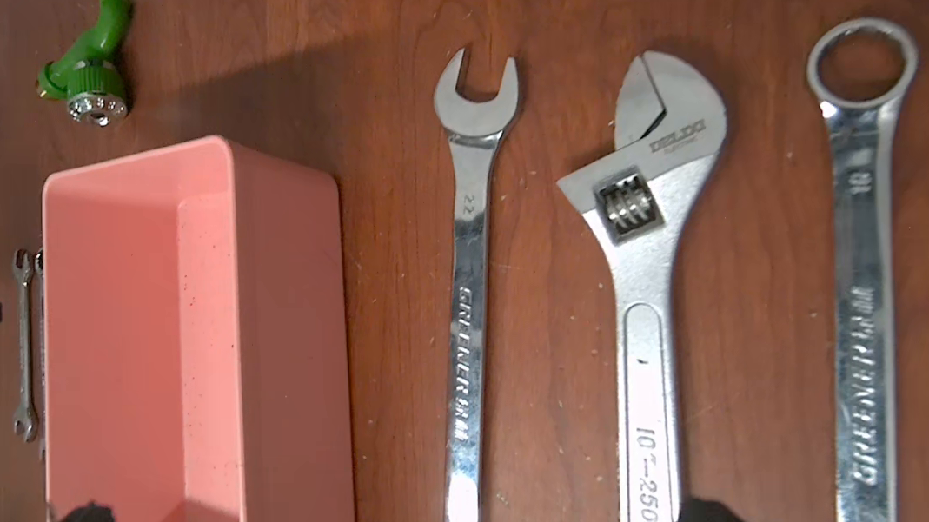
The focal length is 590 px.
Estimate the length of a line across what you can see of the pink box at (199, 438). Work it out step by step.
Actual size ≈ 16.5 cm
Edges: (47, 446), (349, 431)
Size in the image = √((349 − 47)² + (446 − 431)²) = 302 px
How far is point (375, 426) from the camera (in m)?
0.299
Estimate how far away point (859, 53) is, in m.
0.195
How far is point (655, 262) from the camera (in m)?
0.220
